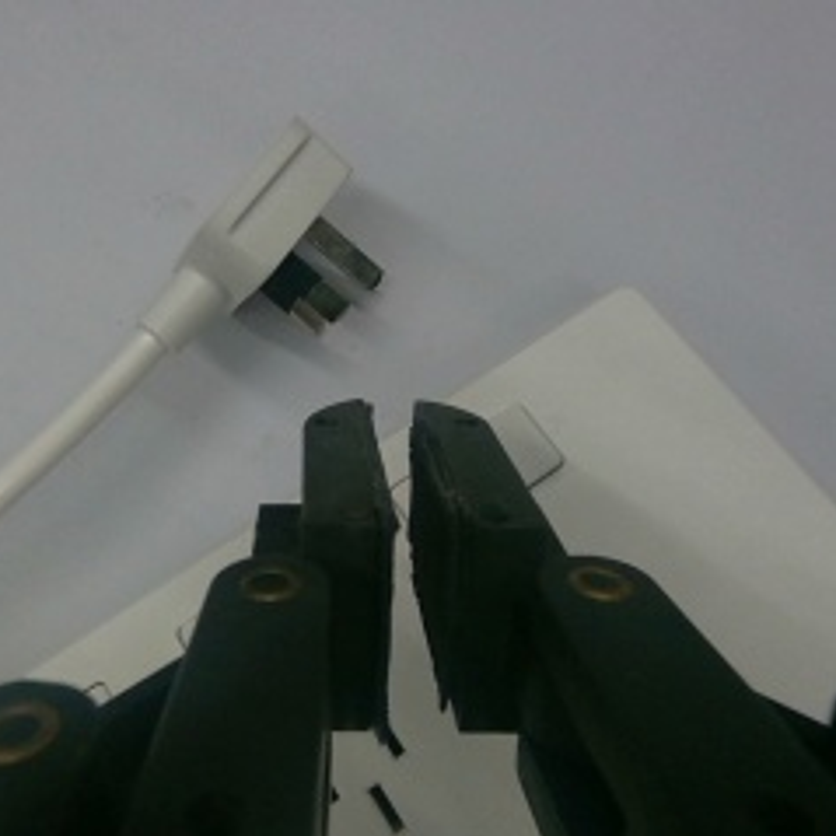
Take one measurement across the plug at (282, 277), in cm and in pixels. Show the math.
True size ≈ 3.3 cm
Endpoints: (214, 217), (332, 321)
Apparent size = √((332 − 214)² + (321 − 217)²) = 157 px
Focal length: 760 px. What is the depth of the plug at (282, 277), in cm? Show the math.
Distance = focal length × true size ÷ apparent size = 760 × 3.3 ÷ 157 = 16.0 cm
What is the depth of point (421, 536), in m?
0.088
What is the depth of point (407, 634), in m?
0.118
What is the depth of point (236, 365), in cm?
17.4
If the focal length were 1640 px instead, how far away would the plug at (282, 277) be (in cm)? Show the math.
Distance = focal length × true size ÷ apparent size = 1640 × 3.3 ÷ 157 = 34.5 cm
